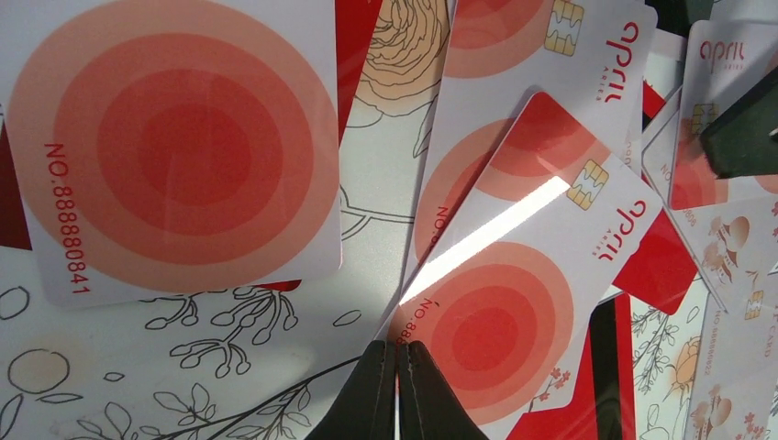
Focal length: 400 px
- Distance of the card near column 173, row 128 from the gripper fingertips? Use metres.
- From the fingertips, the distance to the card near column 173, row 128 comes to 0.069 metres.
